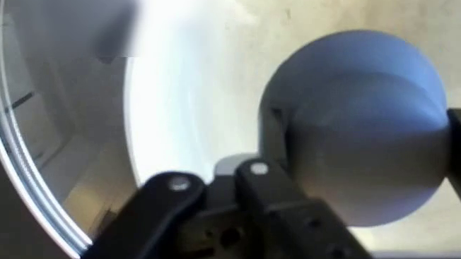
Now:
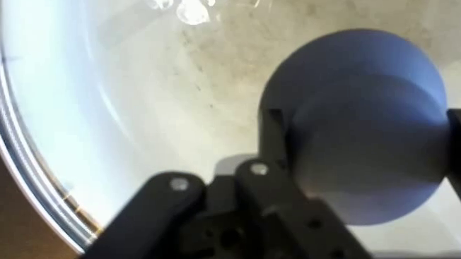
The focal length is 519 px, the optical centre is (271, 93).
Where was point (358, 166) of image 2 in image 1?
moved
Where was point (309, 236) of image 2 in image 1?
on the gripper
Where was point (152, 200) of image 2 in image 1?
on the gripper
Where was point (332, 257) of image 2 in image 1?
on the gripper
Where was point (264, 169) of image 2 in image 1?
on the gripper
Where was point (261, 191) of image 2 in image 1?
on the gripper
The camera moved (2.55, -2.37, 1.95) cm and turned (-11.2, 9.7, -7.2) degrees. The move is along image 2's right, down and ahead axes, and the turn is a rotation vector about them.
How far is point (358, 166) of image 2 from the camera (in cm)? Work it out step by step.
In image 1: it moved, so can't triangulate
Depth by eye ~ 15.6 cm
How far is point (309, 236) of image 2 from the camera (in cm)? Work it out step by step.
In image 1: it moves with the camera, so can't triangulate
Depth by eye ~ 9.2 cm
